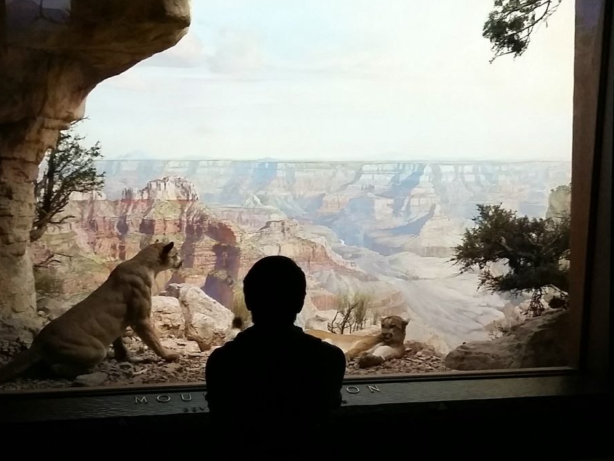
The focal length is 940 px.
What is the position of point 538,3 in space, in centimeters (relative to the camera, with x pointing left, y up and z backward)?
(-151, 148, -631)

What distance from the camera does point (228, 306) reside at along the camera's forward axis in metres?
6.26

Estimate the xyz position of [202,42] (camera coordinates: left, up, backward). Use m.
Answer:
(0.67, 1.21, -6.10)

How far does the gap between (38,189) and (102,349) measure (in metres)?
1.09

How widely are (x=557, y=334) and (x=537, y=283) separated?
1.24 ft

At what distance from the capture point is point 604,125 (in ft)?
19.4

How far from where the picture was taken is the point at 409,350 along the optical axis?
6445mm

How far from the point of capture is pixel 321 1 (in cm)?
613

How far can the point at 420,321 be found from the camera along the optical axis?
6504 mm

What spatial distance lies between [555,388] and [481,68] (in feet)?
7.17

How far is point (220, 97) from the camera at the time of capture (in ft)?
20.1

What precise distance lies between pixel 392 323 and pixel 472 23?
6.83 feet

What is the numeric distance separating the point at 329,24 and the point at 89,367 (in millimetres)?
2688

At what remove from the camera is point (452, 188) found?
21.3ft

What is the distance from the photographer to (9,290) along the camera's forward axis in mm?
5880

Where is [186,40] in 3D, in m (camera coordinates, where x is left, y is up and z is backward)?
(0.78, 1.22, -6.09)

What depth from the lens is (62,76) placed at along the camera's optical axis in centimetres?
584

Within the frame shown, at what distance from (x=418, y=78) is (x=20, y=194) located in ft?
8.97
